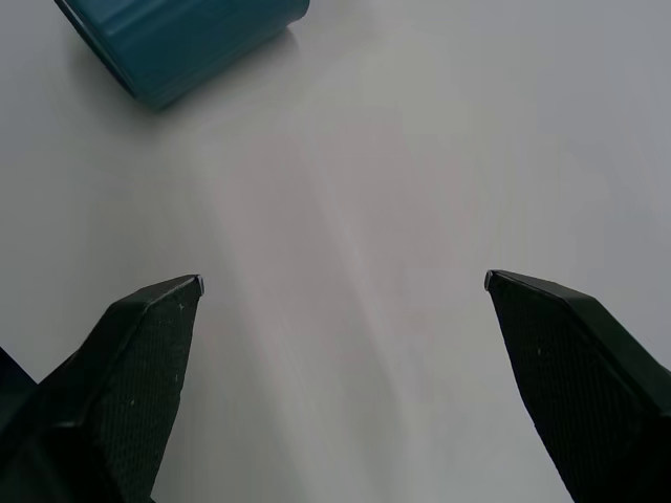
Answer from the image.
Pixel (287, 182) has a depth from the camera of 19.4 cm.
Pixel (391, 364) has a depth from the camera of 16.9 cm.
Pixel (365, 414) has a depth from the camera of 16.3 cm.
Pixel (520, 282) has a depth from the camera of 8.7 cm.
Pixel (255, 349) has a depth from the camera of 17.0 cm.
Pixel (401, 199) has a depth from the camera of 19.3 cm.
